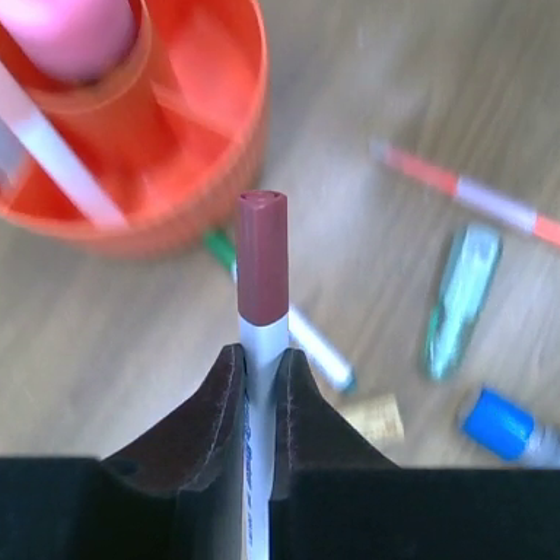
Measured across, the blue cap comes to 3.3 cm.
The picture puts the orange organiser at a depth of 26.9 cm.
